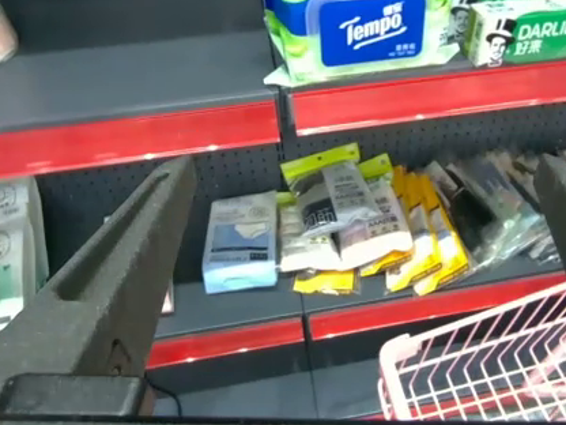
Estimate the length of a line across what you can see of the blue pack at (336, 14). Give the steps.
Real span ≈ 16.6 cm
Edges: (265, 20), (449, 7)
Span in the image = √((449 − 265)² + (20 − 7)²) = 184 px
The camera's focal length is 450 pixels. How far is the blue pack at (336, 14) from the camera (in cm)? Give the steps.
Depth = focal length × real span / span in the image = 450 × 16.6 / 184 = 40.6 cm
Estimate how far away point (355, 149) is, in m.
0.874
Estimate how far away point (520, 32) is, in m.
0.430
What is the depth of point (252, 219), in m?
0.799
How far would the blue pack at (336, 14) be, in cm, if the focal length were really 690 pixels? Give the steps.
Depth = focal length × real span / span in the image = 690 × 16.6 / 184 = 62.3 cm
